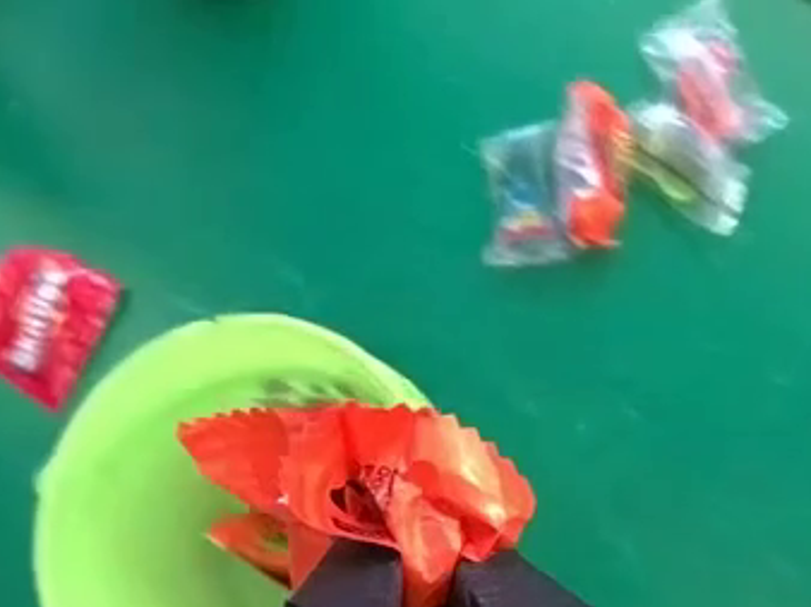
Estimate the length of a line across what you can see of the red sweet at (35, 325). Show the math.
Physical size ≈ 7.7 cm
Edges: (7, 377), (72, 257)
Size in the image = √((72 - 7)² + (377 - 257)²) = 136 px
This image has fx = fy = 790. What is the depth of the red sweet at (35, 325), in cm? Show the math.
Depth = focal length · physical size / size in the image = 790 · 7.7 / 136 = 44.7 cm
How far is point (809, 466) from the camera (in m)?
0.318
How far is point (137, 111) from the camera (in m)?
0.457
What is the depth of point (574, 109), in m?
0.359
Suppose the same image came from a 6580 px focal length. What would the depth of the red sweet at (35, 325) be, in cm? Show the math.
Depth = focal length · physical size / size in the image = 6580 · 7.7 / 136 = 372.5 cm
